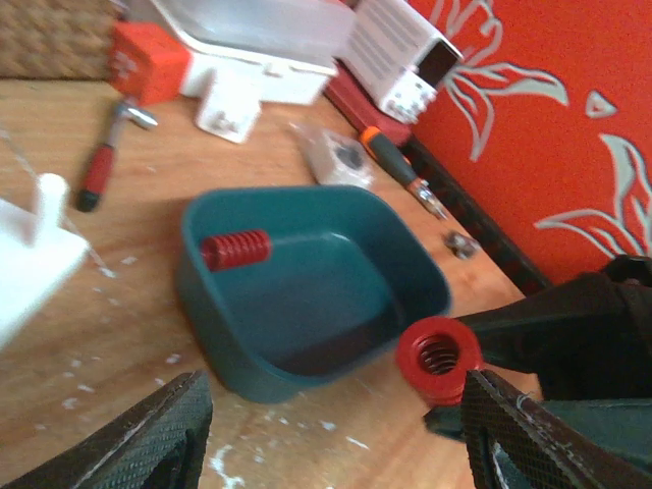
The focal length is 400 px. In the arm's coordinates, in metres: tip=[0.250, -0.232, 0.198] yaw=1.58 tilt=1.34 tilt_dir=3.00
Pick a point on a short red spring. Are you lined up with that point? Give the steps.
Short red spring: at (235, 248)
Going straight down, the gripper lands: below the image
Error right in the image ≈ -0.006 m
Error up in the image ≈ 0.193 m
Image right, in the arm's axes = (cos(yaw), sin(yaw)) = (cos(1.58), sin(1.58)) = (-0.009, 1.000)
Image up, in the arm's axes = (-sin(yaw), cos(yaw)) = (-1.000, -0.009)
Move = error right × image right + error up × image up = -0.006 × (-0.009, 1.000) + 0.193 × (-1.000, -0.009) = (-0.193, -0.008) m
Target = tip + move = (0.250, -0.232) + (-0.193, -0.008) = (0.057, -0.240) m
Distance to move = √((-0.193)² + (-0.008)²) = 0.193 m
Lined up (within 0.02 m)? 0.193 ≥ 0.02, so no
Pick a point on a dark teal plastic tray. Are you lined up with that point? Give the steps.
Dark teal plastic tray: at (233, 346)
Going straight down, the gripper lands: below the image
Error right in the image ≈ 0.005 m
Error up in the image ≈ 0.089 m
Image right, in the arm's axes = (cos(yaw), sin(yaw)) = (cos(1.58), sin(1.58)) = (-0.009, 1.000)
Image up, in the arm's axes = (-sin(yaw), cos(yaw)) = (-1.000, -0.009)
Move = error right × image right + error up × image up = 0.005 × (-0.009, 1.000) + 0.089 × (-1.000, -0.009) = (-0.089, 0.004) m
Target = tip + move = (0.250, -0.232) + (-0.089, 0.004) = (0.161, -0.228) m
Distance to move = √((-0.089)² + 0.004²) = 0.089 m
Lined up (within 0.02 m)? 0.089 ≥ 0.02, so no
